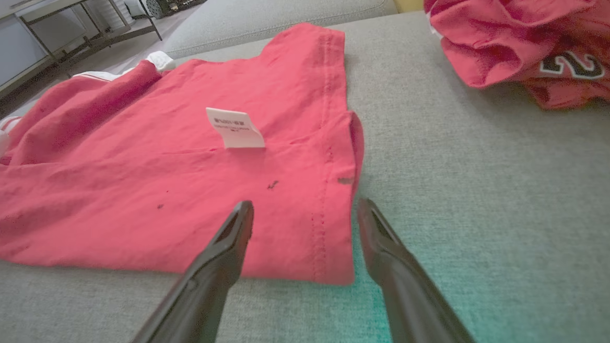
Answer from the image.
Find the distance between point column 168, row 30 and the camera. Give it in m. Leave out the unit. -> 2.32
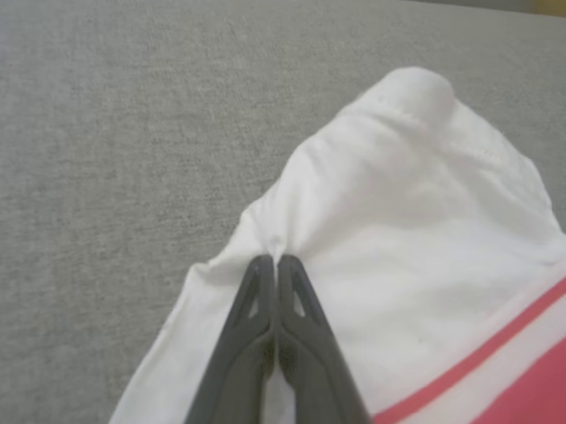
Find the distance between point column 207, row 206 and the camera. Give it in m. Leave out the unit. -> 0.11
